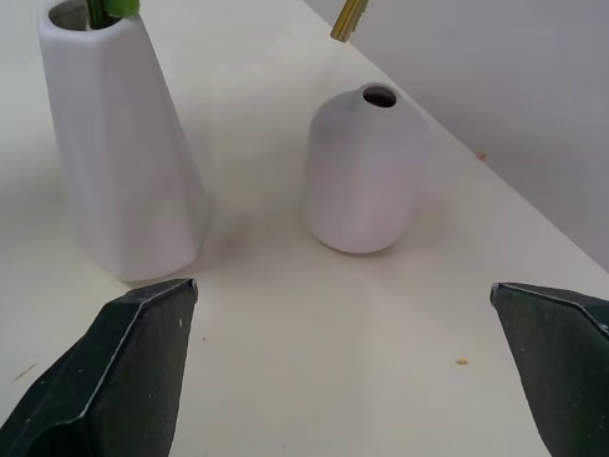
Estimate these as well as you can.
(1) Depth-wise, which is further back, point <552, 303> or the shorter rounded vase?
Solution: shorter rounded vase
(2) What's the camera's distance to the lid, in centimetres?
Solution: Not in this picture
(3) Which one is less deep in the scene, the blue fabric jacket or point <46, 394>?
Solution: Not in view
